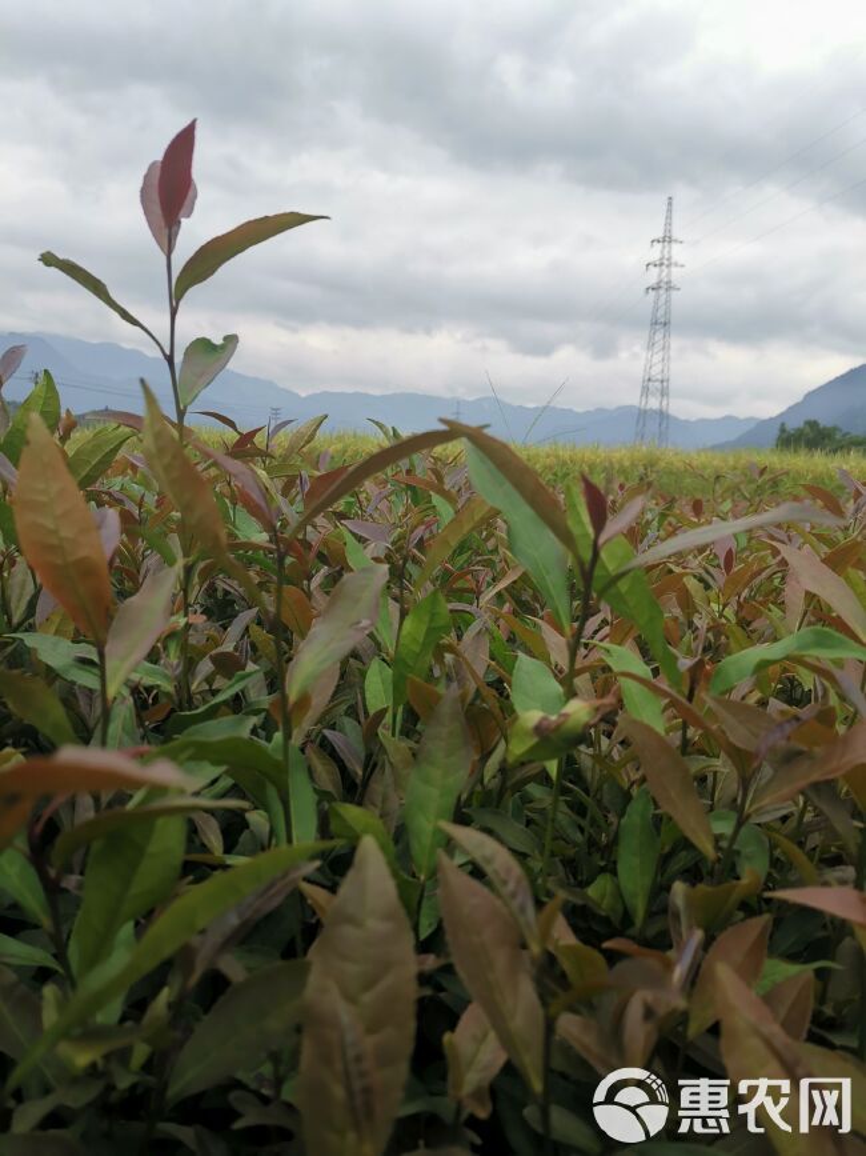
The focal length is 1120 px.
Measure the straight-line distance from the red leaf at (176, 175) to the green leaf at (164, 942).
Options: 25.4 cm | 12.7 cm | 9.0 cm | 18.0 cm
25.4 cm
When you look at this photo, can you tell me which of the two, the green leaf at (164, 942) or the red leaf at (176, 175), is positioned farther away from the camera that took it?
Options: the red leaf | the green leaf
the red leaf
